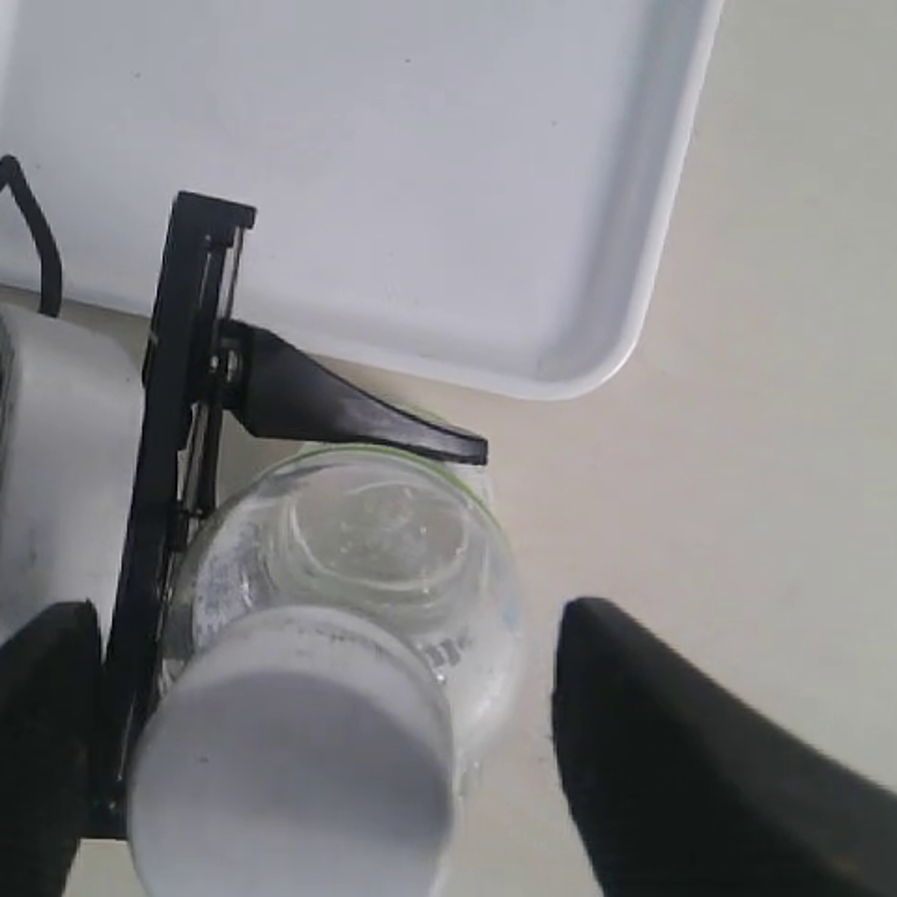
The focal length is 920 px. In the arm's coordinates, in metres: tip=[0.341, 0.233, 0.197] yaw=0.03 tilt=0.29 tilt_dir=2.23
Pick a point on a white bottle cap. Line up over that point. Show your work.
White bottle cap: pixel (294, 767)
Spot straight below the gripper: (334, 673)
Offset right in the image ≈ -0.002 m
Offset up in the image ≈ -0.006 m
Image right, in the arm's axes = (cos(yaw), sin(yaw)) = (cos(0.03), sin(0.03)) = (1.000, 0.030)
Image up, in the arm's axes = (-sin(yaw), cos(yaw)) = (-0.030, 1.000)
Move = offset right × image right + offset up × image up = -0.002 × (1.000, 0.030) + (-0.006) × (-0.030, 1.000) = (-0.002, -0.006) m
Target = tip + move = (0.341, 0.233) + (-0.002, -0.006) = (0.339, 0.227) m
Length of the move = √((-0.002)² + (-0.006)²) = 0.006 m
Lined up before the move (within 0.02 m)? 0.006 < 0.02, so yes
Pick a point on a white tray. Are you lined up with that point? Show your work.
White tray: pixel (456, 167)
Spot straight below the gripper: (334, 673)
Offset right in the image ≈ 0.009 m
Offset up in the image ≈ 0.097 m
Image right, in the arm's axes = (cos(yaw), sin(yaw)) = (cos(0.03), sin(0.03)) = (1.000, 0.030)
Image up, in the arm's axes = (-sin(yaw), cos(yaw)) = (-0.030, 1.000)
Move = offset right × image right + offset up × image up = 0.009 × (1.000, 0.030) + 0.097 × (-0.030, 1.000) = (0.006, 0.097) m
Target = tip + move = (0.341, 0.233) + (0.006, 0.097) = (0.347, 0.330) m
Length of the move = √(0.006² + 0.097²) = 0.097 m
Lined up (within 0.02 m)? 0.097 ≥ 0.02, so no
